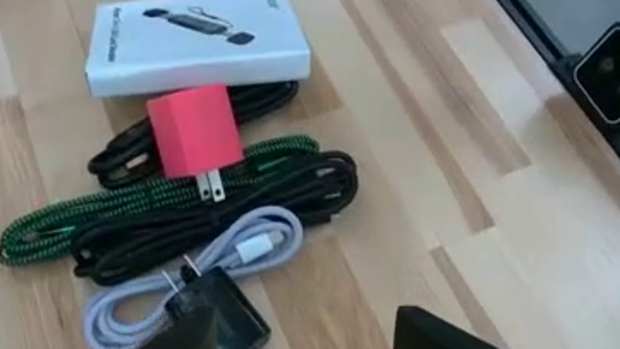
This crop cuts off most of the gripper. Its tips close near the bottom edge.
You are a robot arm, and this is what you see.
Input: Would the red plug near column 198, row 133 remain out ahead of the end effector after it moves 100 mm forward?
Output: Yes.
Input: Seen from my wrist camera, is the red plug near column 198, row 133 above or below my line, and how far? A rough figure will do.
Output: Up: 12 mm.
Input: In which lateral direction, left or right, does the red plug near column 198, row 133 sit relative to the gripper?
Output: Left.
